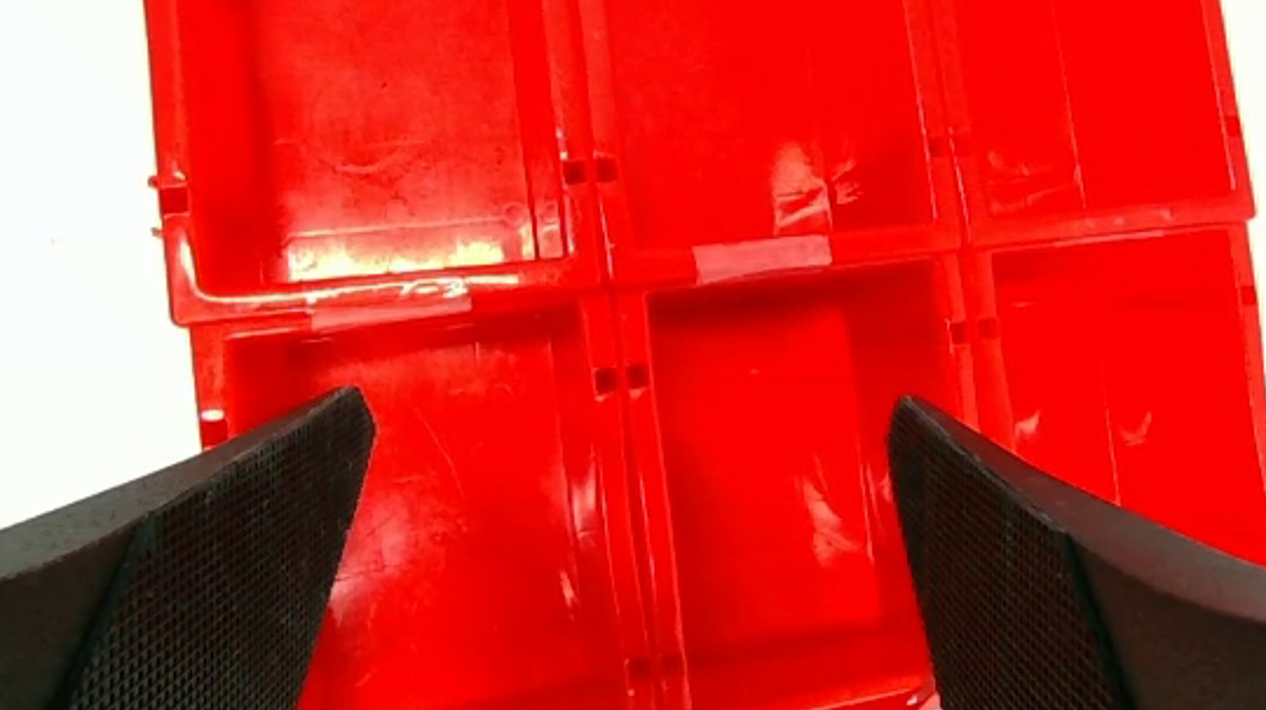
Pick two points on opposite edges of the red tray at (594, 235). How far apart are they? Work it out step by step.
True span ~ 35.7 cm
Opposite edges: (190, 342), (1246, 161)
Span in pixels = sqrt((1246 - 190)**2 + (342 - 161)**2) = 1071 px
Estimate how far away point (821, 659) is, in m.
0.341
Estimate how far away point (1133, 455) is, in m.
0.392
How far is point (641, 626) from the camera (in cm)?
27.6
